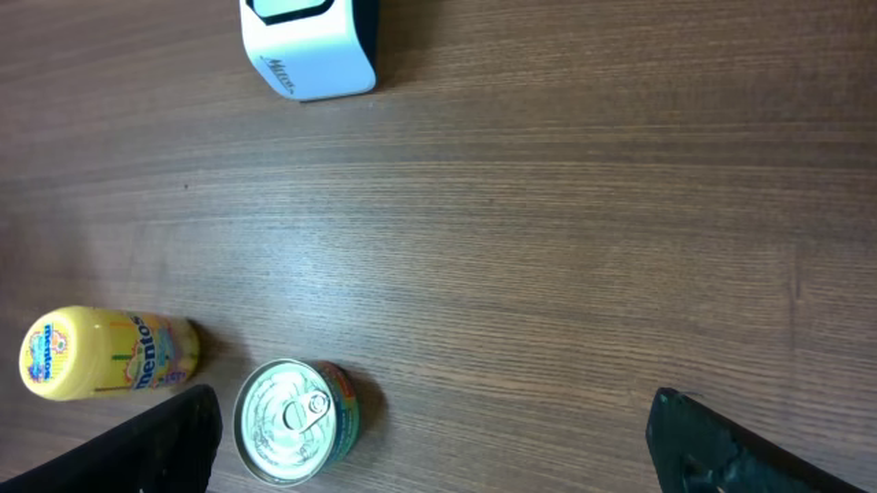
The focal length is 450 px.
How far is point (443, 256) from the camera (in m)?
0.299
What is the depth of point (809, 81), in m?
0.255
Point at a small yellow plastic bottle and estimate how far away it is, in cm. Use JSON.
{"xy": [99, 354], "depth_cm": 26.8}
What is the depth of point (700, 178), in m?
0.261
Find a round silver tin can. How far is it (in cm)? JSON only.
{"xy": [296, 406], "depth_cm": 27.3}
